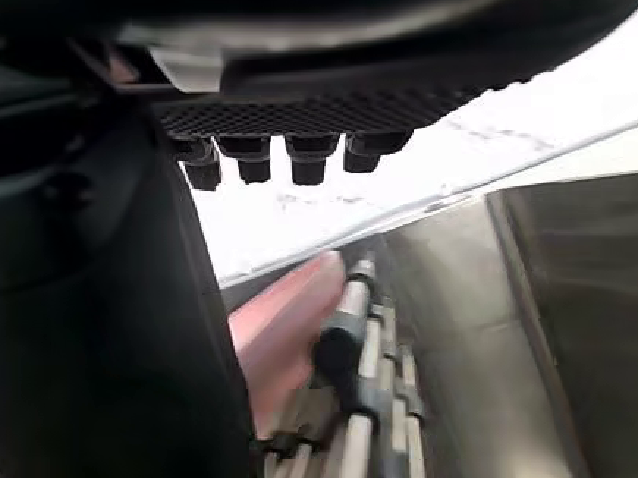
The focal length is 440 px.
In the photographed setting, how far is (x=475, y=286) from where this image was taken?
0.261 metres

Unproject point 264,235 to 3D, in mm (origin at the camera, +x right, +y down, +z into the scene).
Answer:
(-58, -3, 457)

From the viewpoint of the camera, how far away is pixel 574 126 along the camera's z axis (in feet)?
1.321

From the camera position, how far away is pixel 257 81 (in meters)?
0.063

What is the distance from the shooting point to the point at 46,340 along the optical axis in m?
0.044

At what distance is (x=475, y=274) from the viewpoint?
261 mm

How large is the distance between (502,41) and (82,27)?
0.051m

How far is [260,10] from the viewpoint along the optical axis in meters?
0.049

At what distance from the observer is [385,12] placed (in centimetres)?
5.2

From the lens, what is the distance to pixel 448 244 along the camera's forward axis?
10.38 inches

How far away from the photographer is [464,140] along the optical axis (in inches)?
16.47

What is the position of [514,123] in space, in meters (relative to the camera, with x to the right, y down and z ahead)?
(0.169, -0.100, 0.410)

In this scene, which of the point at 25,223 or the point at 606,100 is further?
the point at 606,100

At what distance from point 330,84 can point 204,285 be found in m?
0.035

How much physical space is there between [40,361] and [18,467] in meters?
0.014

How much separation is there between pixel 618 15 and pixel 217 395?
7.4 cm

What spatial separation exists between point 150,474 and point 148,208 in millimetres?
33

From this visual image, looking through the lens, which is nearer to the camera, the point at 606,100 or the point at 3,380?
the point at 3,380

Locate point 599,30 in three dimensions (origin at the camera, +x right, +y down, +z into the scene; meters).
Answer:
(0.037, -0.028, 0.064)

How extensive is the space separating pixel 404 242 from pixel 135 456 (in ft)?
0.753
